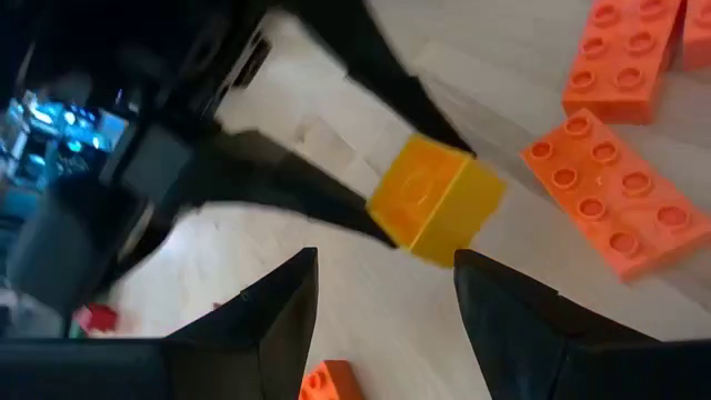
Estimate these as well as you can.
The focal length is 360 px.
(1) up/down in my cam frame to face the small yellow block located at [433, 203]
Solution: up
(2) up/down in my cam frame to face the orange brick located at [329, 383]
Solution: down
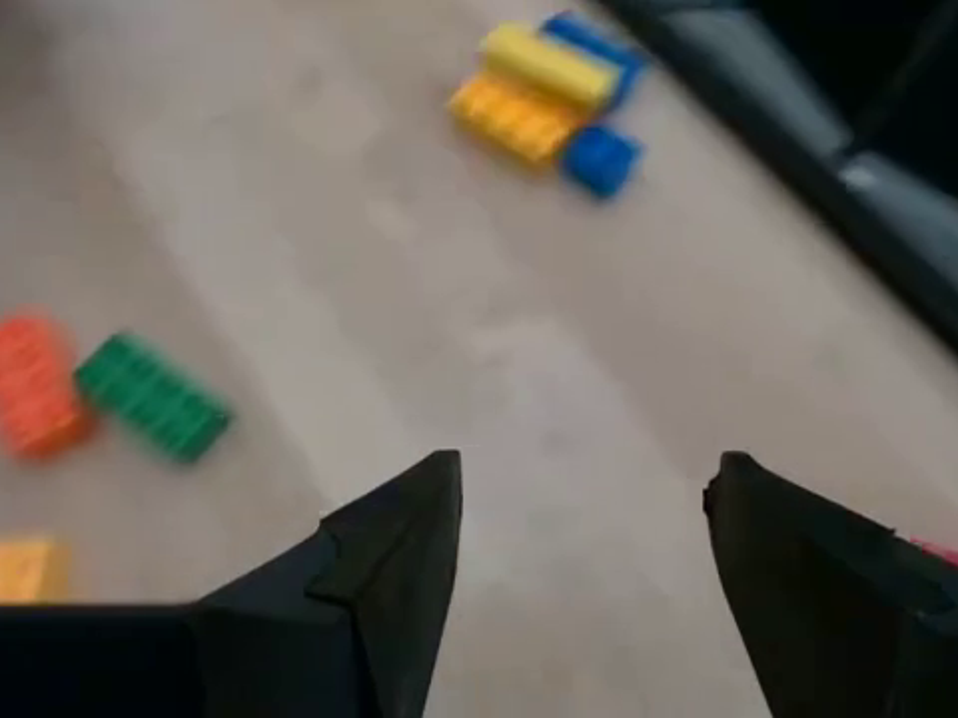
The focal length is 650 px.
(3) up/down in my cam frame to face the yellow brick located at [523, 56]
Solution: up
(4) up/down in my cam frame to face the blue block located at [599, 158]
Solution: up
